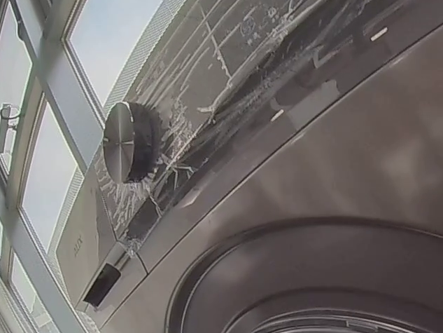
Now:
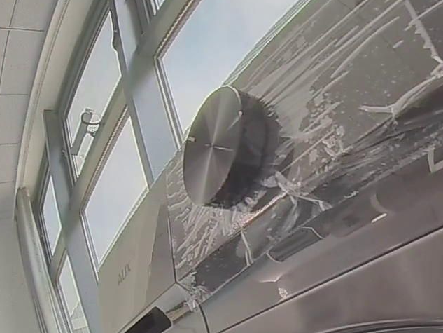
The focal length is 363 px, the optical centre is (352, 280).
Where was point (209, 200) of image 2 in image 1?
[125, 179]
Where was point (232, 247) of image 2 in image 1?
[147, 206]
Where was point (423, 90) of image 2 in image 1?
[224, 96]
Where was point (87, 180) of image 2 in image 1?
[18, 174]
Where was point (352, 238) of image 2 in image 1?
[210, 186]
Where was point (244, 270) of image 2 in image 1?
[159, 220]
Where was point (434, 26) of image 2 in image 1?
[226, 53]
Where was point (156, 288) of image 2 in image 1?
[104, 249]
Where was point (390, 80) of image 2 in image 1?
[209, 90]
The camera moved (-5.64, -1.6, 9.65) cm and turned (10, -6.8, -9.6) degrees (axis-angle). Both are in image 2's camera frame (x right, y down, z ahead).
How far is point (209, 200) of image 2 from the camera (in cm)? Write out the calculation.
Match in image 1: (125, 179)
Lens distortion: too large to triangulate
Depth by eye ~ 16.4 cm
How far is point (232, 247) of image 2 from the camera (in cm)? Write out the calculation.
Match in image 1: (147, 206)
Lens distortion: too large to triangulate
Depth by eye ~ 18.1 cm
